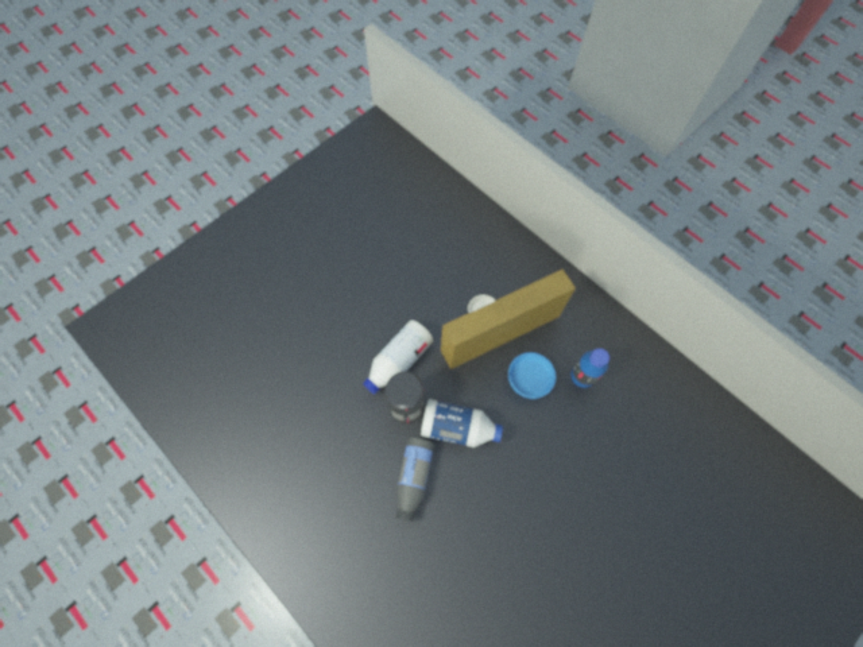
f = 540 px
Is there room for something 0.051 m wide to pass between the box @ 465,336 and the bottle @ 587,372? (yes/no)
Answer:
Yes
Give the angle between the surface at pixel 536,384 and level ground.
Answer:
0°
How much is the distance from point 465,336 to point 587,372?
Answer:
0.235 m
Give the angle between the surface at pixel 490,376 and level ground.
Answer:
0°
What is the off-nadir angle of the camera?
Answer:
23°
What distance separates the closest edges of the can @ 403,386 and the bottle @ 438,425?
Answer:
0.008 m
